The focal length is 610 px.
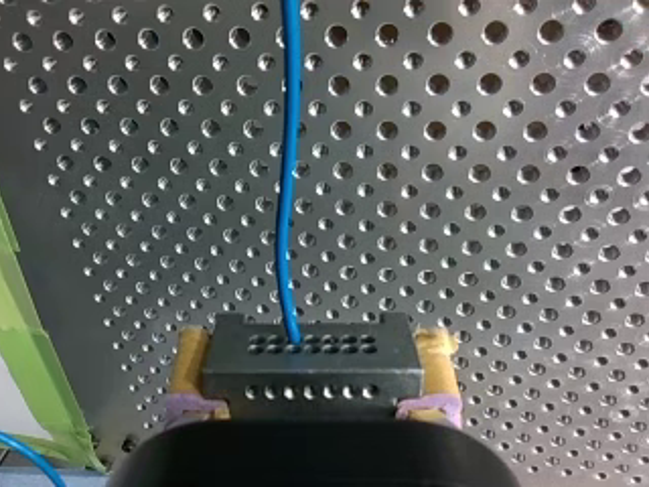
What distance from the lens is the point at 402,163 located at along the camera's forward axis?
10.80 inches

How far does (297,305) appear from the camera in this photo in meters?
0.337

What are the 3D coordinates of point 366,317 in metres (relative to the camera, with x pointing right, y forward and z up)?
(0.023, 0.337, -0.041)

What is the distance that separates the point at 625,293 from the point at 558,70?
12.0cm

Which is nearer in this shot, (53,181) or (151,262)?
(53,181)

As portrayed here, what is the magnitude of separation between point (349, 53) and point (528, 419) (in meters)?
0.240

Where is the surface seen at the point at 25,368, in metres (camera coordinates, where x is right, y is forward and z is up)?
(-0.205, 0.413, -0.086)

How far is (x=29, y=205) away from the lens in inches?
12.79

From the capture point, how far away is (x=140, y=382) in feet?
1.317

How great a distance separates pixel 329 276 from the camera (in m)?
0.320

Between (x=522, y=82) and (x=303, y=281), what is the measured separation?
14.6 cm

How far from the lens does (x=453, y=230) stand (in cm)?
29.4

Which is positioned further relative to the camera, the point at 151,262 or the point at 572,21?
the point at 151,262

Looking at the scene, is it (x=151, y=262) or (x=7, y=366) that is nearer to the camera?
(x=151, y=262)

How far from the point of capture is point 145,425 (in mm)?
432

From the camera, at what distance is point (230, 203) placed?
0.306 metres

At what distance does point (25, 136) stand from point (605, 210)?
27.4cm

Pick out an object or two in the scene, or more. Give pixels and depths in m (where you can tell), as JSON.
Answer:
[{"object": "black connector", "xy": [311, 356]}, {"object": "perforated counter", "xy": [587, 252], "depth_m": 0.287}]
